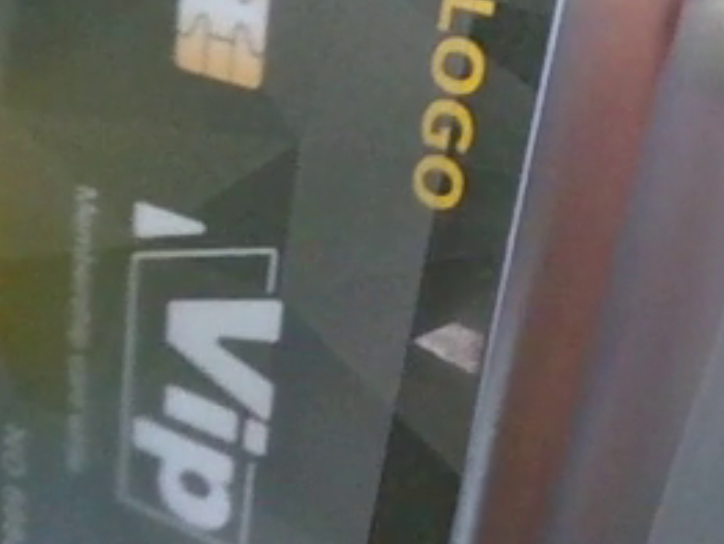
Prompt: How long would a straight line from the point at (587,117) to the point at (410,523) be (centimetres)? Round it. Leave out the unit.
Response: 4

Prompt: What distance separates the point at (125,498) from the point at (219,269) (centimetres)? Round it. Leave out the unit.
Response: 3

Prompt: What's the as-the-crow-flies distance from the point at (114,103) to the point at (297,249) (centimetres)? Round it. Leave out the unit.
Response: 2

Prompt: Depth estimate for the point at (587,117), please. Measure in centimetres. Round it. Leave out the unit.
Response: 8

